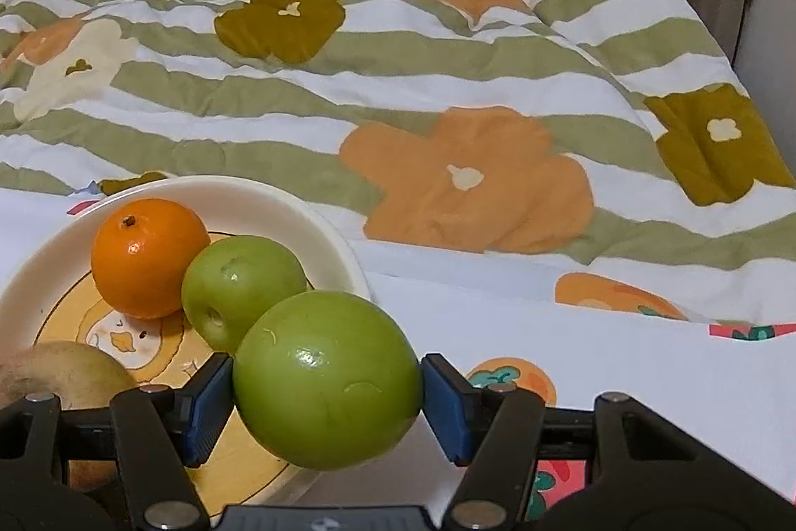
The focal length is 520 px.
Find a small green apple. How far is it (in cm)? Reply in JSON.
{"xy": [243, 292], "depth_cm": 21.0}
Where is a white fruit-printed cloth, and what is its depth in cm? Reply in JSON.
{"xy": [630, 343], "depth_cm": 22.1}
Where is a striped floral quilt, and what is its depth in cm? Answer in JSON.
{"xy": [384, 76], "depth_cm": 67.8}
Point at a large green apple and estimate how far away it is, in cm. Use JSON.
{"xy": [327, 380], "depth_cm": 11.9}
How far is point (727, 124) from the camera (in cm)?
52.0
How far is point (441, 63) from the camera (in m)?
0.655
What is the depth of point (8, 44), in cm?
97.6
